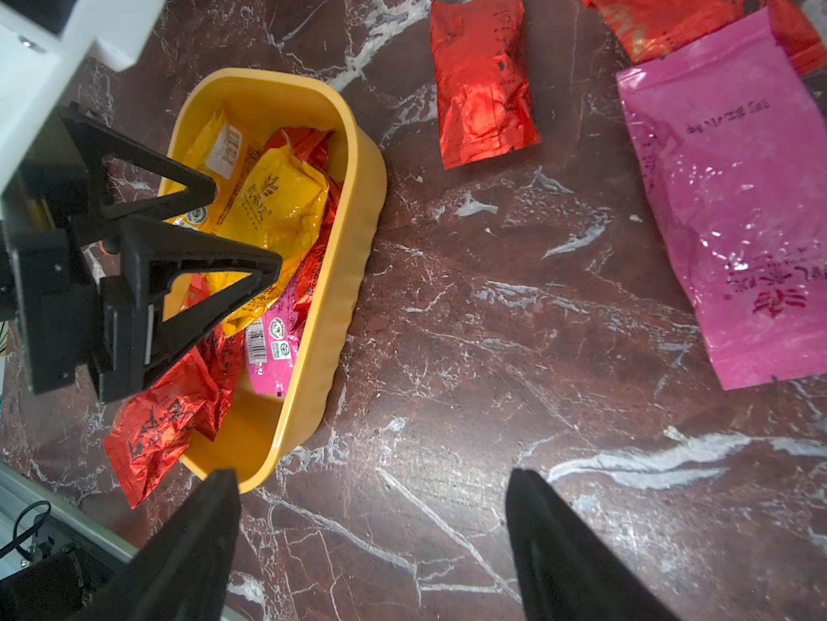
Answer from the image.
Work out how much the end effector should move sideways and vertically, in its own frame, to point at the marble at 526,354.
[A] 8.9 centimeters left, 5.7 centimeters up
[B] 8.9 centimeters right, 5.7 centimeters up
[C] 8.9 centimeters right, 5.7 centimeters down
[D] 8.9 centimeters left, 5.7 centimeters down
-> C
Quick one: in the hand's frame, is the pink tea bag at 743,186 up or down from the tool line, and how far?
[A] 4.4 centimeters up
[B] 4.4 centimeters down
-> A
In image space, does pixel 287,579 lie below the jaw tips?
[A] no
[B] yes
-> B
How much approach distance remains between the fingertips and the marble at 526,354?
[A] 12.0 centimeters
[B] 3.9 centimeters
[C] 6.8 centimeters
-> A
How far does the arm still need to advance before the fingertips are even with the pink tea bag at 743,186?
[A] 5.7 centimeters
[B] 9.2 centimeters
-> B
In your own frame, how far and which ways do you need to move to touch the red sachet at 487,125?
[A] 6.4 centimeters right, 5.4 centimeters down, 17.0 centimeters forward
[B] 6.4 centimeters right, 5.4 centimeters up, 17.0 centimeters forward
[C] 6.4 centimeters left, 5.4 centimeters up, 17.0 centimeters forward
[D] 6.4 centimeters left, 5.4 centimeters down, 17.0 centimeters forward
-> B
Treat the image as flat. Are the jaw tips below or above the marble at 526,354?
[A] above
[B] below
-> B
